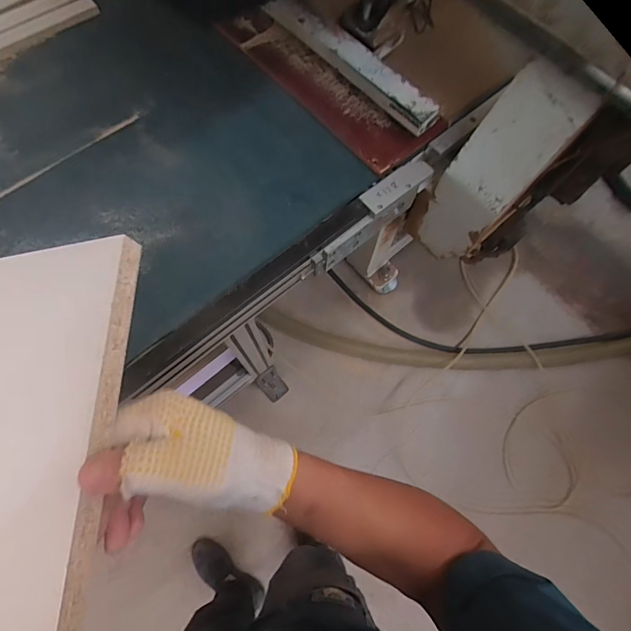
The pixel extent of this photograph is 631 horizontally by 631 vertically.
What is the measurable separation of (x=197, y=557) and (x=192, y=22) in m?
1.526

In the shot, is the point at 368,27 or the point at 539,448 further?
the point at 539,448

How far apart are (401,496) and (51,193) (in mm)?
911

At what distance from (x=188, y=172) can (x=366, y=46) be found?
1.578 feet

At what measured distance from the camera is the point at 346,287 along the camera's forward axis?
153.8 centimetres

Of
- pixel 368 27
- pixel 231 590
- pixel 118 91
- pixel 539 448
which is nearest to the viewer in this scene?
pixel 368 27

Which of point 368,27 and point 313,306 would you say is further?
point 313,306

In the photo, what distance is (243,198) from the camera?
83.1 centimetres

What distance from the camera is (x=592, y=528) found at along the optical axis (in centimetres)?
130.4

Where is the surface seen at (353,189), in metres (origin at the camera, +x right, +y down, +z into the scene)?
(0.084, -0.277, 0.849)

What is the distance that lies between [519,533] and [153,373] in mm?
1393

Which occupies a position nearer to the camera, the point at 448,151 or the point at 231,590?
the point at 448,151

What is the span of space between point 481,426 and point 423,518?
4.035 ft

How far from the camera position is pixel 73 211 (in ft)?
2.695

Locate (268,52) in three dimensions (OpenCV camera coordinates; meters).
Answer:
(-0.115, -0.642, 0.947)

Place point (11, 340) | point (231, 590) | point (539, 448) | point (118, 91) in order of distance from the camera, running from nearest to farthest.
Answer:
point (11, 340) < point (118, 91) < point (231, 590) < point (539, 448)

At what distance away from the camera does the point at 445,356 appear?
1436 mm

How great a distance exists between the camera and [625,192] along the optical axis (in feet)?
5.486

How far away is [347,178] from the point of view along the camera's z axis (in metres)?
0.854

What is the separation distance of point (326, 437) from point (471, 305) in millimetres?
760

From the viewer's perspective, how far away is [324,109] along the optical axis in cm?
89.7

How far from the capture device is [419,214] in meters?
1.057

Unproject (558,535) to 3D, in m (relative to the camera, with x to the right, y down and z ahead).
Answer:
(0.843, 0.764, 1.347)
